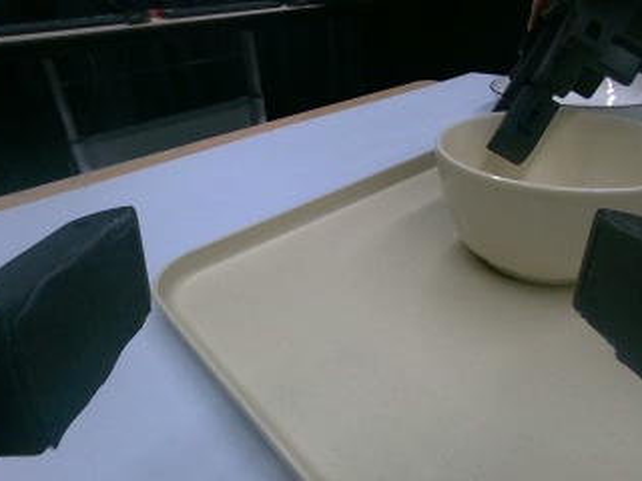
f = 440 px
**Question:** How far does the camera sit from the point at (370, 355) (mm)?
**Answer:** I'd estimate 190 millimeters.

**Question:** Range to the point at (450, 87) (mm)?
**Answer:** Around 639 millimeters.

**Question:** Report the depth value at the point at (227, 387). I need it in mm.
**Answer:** The depth is 167 millimeters.

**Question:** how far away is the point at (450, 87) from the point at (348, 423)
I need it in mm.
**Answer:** About 590 millimeters.

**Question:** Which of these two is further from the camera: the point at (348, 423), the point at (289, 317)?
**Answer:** The point at (289, 317) is the more distant one.

